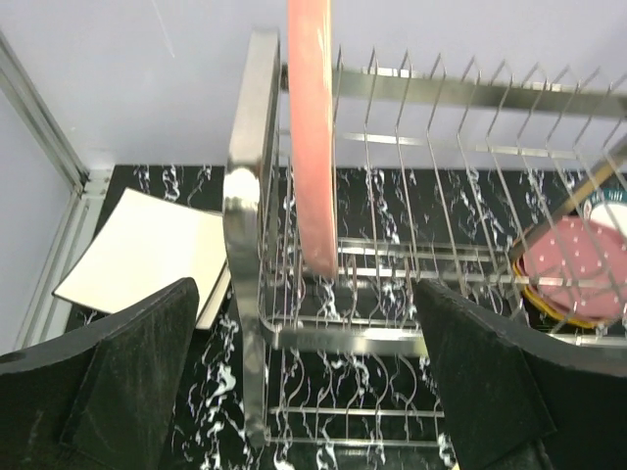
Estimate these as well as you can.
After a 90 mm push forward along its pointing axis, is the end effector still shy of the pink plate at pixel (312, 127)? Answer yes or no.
No.
